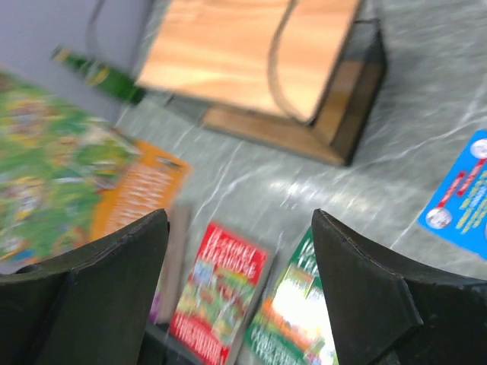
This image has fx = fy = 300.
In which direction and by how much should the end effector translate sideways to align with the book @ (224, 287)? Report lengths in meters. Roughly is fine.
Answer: 0.03 meters to the left
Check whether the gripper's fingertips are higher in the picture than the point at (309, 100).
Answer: no
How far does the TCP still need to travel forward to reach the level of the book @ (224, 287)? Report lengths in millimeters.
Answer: 89 millimeters
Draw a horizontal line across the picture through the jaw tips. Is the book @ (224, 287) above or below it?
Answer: below
